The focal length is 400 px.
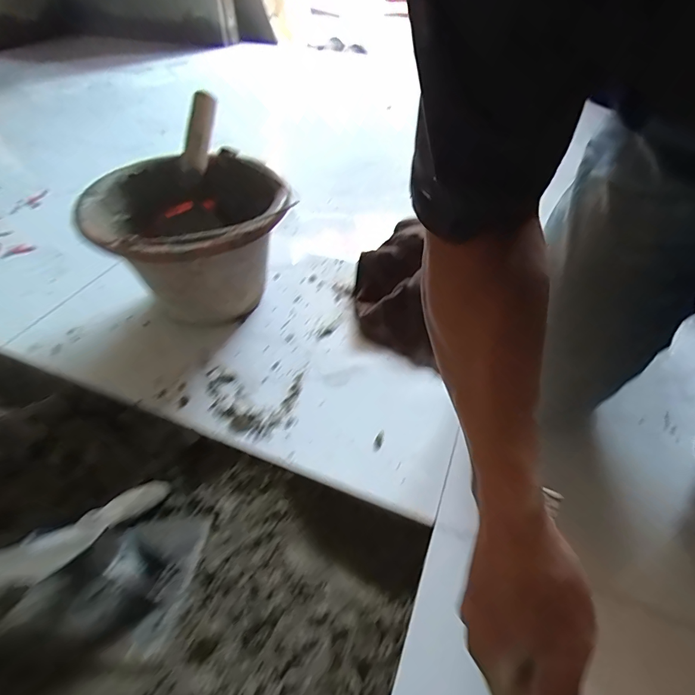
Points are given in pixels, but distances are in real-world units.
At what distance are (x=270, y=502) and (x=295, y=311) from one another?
0.284 m

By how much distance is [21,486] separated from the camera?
1.393 ft

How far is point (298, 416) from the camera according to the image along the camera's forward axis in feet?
1.547

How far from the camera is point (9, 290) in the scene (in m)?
0.650

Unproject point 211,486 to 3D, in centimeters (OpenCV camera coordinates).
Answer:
(-14.5, 14.8, 43.1)

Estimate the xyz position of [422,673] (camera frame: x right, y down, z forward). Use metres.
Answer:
(0.058, 0.248, 0.307)

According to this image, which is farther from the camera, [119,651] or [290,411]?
[290,411]

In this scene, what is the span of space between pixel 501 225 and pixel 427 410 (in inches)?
10.36

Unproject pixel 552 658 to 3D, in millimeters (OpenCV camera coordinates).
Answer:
(108, 164, 212)

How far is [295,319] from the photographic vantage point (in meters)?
0.588

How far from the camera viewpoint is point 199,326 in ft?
1.837

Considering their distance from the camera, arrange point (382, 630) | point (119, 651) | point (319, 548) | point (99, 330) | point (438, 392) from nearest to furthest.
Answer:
point (119, 651)
point (382, 630)
point (319, 548)
point (438, 392)
point (99, 330)

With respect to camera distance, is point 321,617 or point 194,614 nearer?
point 194,614

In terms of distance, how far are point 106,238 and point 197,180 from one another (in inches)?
7.37

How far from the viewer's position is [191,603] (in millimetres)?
324

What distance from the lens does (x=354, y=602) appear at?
376 millimetres

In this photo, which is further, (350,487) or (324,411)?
(324,411)

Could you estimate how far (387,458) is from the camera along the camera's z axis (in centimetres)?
43.5

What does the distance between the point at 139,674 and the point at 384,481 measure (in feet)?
0.812

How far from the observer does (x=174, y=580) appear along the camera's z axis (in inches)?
13.19

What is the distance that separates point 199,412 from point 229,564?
0.582 feet

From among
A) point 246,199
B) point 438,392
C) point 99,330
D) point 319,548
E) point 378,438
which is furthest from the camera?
point 246,199
